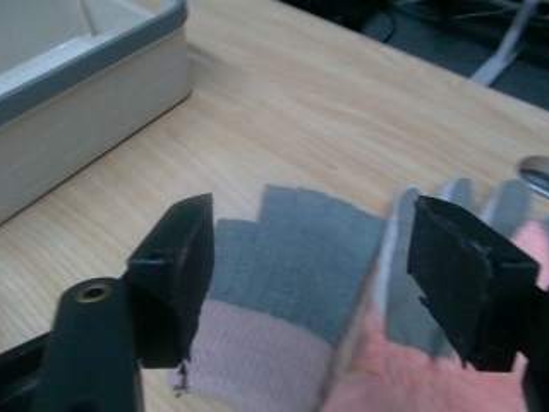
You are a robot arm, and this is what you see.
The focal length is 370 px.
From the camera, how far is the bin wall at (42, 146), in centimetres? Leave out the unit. 25.9
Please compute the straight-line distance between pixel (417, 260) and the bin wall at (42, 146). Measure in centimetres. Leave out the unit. 26.3
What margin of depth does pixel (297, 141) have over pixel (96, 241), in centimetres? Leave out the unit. 6.1
